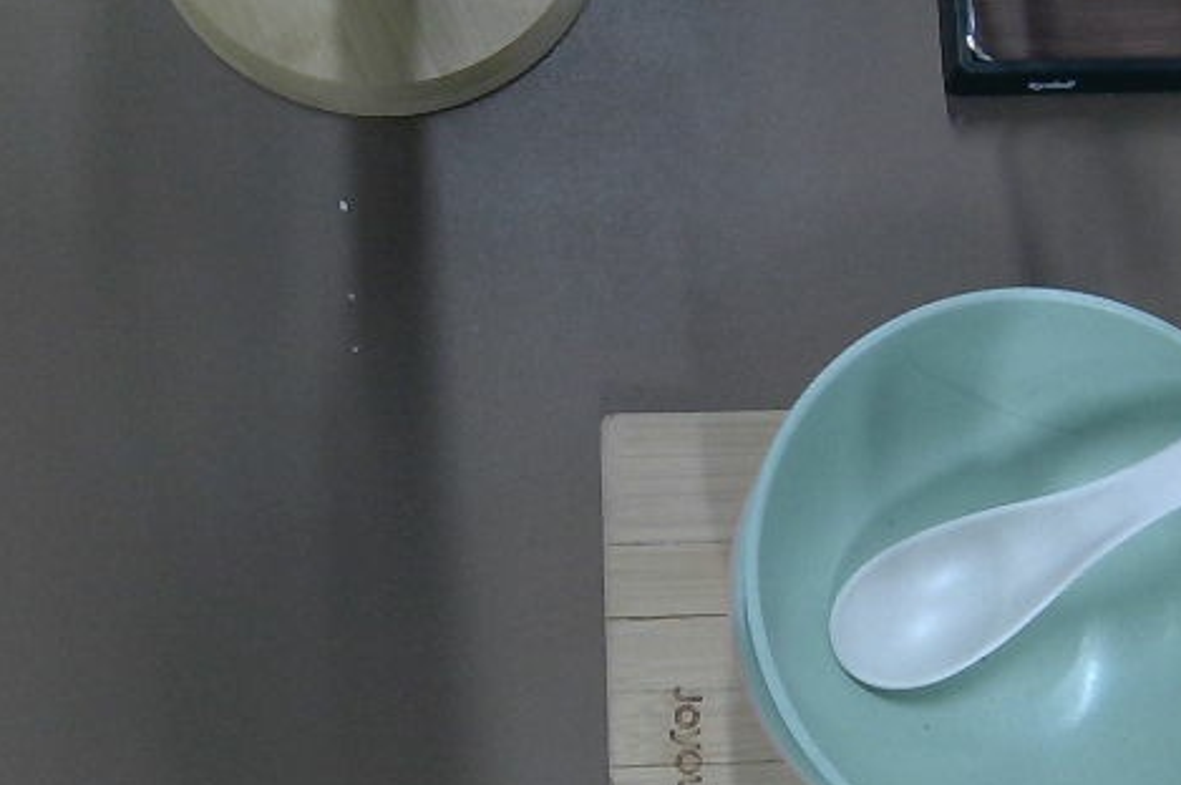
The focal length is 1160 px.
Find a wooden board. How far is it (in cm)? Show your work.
Location: (363, 33)
Edge pixels: (197, 33), (562, 33)
Size in pixels = 562 - 197 = 365 px
Physical size ~ 11.4 cm
Distance = focal length * physical size / size in pixels = 1160 * 11.4 / 365 = 36.2 cm
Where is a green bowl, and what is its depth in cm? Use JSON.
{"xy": [1154, 708], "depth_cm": 29.2}
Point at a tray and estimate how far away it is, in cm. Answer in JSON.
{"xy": [1031, 21], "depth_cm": 38.7}
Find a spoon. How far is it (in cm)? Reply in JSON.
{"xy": [958, 587], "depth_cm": 29.5}
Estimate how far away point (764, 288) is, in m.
0.379
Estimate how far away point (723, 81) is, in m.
0.385
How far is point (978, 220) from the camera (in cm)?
38.7
